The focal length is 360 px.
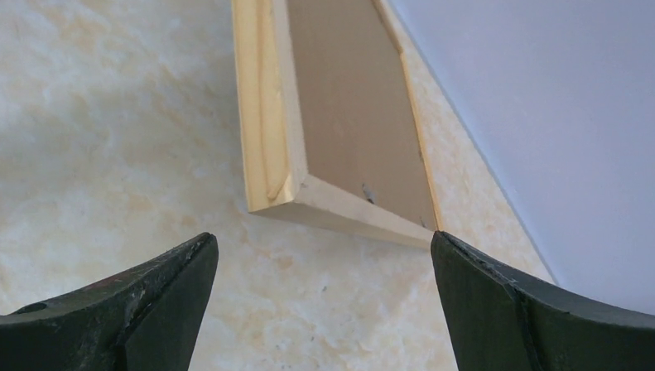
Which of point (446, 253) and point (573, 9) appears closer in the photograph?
point (446, 253)

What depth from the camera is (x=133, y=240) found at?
0.335 meters

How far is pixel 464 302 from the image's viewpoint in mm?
114

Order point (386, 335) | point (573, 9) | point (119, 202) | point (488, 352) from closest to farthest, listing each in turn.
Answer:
point (488, 352) < point (119, 202) < point (386, 335) < point (573, 9)

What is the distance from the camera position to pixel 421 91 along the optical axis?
2.026 ft

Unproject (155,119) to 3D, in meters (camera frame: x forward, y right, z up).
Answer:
(0.381, -0.182, 0.070)

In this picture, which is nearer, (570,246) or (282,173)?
(282,173)

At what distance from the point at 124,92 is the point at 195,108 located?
0.233 ft

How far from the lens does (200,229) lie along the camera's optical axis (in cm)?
36.8

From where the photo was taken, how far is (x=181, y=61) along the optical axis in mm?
417

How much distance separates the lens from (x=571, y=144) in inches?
21.92

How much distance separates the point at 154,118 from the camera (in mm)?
381

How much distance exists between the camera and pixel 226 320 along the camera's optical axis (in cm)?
35.2

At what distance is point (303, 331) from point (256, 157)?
0.974ft

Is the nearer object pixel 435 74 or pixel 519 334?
pixel 519 334

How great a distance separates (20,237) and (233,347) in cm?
20.6

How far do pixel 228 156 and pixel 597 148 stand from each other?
1.772 ft

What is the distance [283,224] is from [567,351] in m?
0.364

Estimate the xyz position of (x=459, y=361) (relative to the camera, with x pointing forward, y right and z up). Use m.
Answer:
(0.118, 0.044, -0.059)

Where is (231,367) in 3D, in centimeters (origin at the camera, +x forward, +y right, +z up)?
(34.1, -9.2, -17.5)

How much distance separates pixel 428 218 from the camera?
0.468 meters

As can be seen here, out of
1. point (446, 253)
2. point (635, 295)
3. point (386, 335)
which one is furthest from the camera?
point (635, 295)

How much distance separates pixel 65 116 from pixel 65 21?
108 mm
